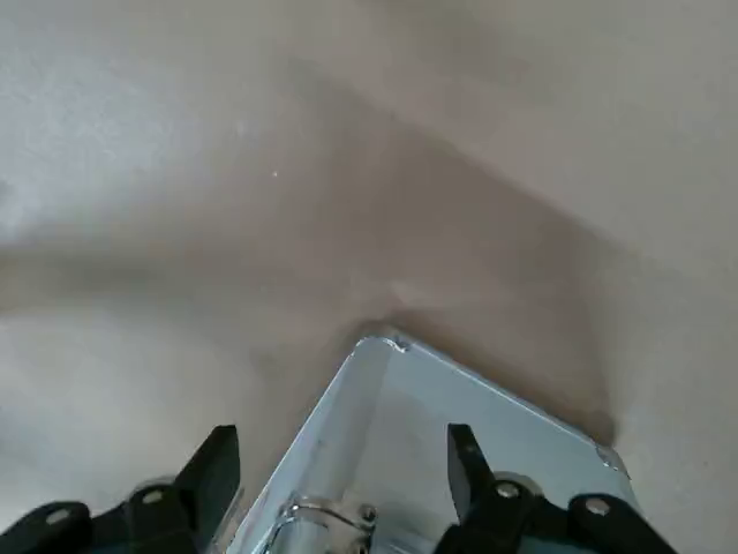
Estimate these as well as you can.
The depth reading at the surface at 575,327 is 8.7 inches.
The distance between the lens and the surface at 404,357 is 8.3 inches.
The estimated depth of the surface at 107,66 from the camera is 8.4 inches.
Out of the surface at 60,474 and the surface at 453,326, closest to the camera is the surface at 453,326.
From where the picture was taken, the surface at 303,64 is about 7.7 inches away.
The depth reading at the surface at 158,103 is 8.5 inches.
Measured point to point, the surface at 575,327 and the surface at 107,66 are 10.3 inches apart.
